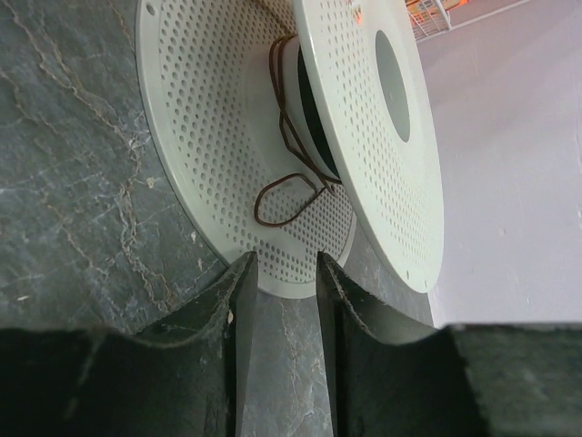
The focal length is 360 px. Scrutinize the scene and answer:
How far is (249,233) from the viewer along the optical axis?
163 millimetres

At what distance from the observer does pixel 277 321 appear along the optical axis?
0.172 m

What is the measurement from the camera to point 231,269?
0.129 metres

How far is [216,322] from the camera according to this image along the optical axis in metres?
0.087

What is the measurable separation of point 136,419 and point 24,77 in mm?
92

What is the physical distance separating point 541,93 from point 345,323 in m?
0.425

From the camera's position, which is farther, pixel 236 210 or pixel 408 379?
pixel 236 210

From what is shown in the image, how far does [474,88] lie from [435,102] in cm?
4.5

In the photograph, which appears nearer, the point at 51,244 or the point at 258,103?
the point at 51,244

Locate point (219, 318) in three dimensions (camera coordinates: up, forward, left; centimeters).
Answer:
(-2.5, 8.9, 1.8)

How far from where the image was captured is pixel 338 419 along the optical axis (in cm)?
10.9

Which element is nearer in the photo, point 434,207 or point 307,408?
point 307,408

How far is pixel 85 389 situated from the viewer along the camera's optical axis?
0.037 m

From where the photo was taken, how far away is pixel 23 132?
9.1 cm

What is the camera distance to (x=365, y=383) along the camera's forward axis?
0.072 m

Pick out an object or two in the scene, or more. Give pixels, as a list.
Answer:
- cable [289, 195]

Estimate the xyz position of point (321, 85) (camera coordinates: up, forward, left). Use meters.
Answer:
(0.035, 0.092, -0.008)

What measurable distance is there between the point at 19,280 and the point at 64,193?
25 millimetres
